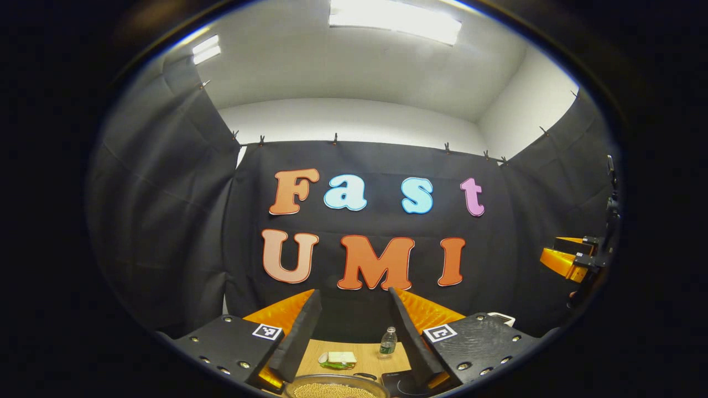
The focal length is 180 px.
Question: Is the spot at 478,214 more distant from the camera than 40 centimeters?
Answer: Yes

